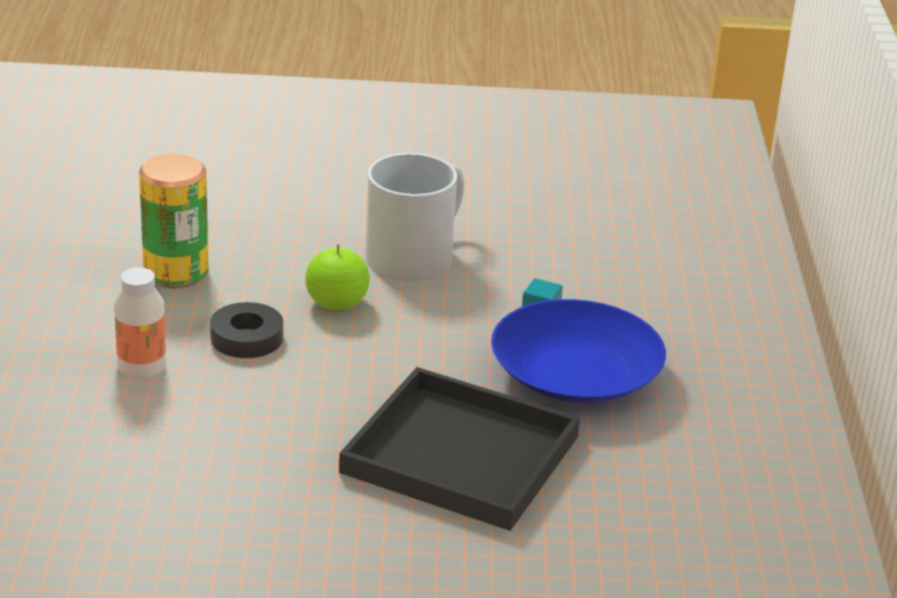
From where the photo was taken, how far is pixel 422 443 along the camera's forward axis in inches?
65.53

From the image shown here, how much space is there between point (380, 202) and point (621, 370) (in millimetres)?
300

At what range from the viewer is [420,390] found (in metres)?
1.734

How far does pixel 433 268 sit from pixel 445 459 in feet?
1.015

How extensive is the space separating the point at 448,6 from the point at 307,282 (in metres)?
2.573

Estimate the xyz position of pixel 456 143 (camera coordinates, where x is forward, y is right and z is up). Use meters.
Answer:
(2.164, 0.009, 0.181)

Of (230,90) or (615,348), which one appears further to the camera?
(230,90)

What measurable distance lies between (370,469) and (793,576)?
0.369 metres

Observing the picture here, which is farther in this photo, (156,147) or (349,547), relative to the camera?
(156,147)

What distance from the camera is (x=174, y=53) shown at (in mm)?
4020

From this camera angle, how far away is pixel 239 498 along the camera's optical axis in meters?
1.590

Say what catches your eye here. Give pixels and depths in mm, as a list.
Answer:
- tray (461, 448): 1661 mm
- bowl (578, 349): 1803 mm

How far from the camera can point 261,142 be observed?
2.142 metres

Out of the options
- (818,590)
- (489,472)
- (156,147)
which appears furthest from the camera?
(156,147)

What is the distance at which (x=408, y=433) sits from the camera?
167.6 cm

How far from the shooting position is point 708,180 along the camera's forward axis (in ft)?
6.946

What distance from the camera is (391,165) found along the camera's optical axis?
6.306 ft

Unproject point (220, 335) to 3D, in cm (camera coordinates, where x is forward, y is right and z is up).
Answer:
(176.5, -21.6, -3.5)
